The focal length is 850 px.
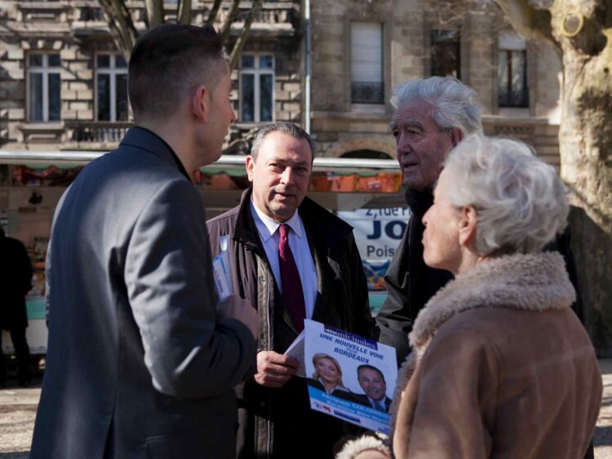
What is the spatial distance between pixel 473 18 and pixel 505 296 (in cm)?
2674

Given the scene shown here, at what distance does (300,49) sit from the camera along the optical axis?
26.3 m

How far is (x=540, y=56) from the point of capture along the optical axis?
27782 millimetres

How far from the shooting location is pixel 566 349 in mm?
1927

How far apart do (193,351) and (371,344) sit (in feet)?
2.21

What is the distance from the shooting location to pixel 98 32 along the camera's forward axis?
82.9 ft

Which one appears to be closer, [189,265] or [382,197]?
[189,265]

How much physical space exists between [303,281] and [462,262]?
4.74 ft

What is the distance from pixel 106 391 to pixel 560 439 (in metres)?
1.06

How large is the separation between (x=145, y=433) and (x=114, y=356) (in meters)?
0.20

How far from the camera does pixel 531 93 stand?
27926 millimetres

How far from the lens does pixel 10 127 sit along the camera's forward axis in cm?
2549

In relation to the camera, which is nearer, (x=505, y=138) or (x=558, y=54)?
(x=505, y=138)

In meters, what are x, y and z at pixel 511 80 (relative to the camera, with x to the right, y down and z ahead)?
(6.85, -4.98, 28.26)

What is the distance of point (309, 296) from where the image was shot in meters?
3.42

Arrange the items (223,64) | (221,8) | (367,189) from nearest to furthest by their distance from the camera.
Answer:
(223,64) < (367,189) < (221,8)

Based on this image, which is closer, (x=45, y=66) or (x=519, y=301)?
(x=519, y=301)

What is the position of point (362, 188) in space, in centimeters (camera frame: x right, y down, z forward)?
(72, -52, 1094)

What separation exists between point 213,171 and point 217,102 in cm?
826

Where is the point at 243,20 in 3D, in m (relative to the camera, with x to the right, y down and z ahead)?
(-1.93, -6.43, 26.27)

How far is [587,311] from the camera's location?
11275 millimetres

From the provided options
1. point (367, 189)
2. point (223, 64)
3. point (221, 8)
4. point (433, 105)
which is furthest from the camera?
point (221, 8)

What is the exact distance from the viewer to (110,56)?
26025 millimetres
